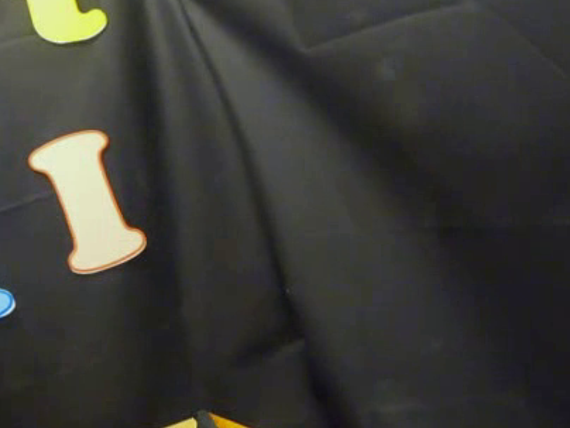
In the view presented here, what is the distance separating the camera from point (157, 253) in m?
0.898

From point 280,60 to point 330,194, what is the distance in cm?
29.4

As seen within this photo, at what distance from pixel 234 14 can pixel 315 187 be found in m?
0.425

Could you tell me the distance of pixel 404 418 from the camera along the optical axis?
0.735 m

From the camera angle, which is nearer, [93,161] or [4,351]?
[4,351]

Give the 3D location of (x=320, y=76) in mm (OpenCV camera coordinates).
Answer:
(81, -266, 769)

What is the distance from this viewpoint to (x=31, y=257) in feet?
2.397

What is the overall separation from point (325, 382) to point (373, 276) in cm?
26.4

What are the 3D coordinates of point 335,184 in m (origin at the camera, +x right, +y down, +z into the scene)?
(0.091, -0.057, 0.791)

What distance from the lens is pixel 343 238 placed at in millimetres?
793

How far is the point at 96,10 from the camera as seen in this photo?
0.885 metres

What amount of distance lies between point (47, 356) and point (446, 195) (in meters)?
0.786

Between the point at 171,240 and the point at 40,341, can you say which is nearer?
the point at 40,341

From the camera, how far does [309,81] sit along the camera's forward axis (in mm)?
788

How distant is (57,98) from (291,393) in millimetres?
867

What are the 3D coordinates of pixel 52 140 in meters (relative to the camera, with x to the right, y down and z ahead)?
(-0.446, -0.173, 0.785)

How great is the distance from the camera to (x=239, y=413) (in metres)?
0.945

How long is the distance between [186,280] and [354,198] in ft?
1.316

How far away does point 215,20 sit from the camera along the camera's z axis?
893mm

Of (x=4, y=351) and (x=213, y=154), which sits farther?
(x=213, y=154)

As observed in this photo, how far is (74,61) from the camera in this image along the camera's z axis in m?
0.836
